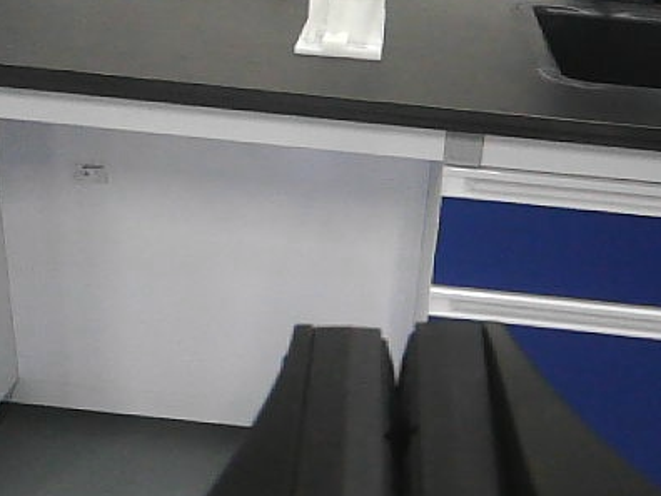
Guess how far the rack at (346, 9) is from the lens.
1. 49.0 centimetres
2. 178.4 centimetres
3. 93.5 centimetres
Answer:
3. 93.5 centimetres
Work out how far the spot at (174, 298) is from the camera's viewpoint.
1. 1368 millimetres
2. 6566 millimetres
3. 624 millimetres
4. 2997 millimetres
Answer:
1. 1368 millimetres
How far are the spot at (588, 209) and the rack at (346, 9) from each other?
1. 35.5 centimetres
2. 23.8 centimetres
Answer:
1. 35.5 centimetres
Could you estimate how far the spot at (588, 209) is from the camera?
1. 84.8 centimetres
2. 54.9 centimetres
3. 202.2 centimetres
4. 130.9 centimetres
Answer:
1. 84.8 centimetres
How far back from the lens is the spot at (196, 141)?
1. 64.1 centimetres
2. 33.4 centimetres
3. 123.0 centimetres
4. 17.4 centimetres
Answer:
3. 123.0 centimetres
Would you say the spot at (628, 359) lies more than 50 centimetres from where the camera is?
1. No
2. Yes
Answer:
2. Yes
